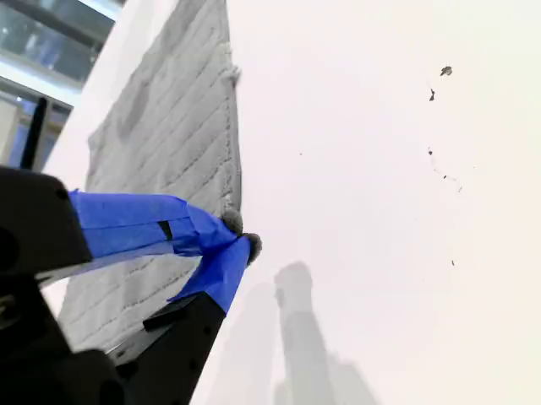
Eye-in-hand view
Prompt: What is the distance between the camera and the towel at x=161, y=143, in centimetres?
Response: 31.7 centimetres

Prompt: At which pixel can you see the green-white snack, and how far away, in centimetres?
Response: This photo doesn't show any green-white snack.

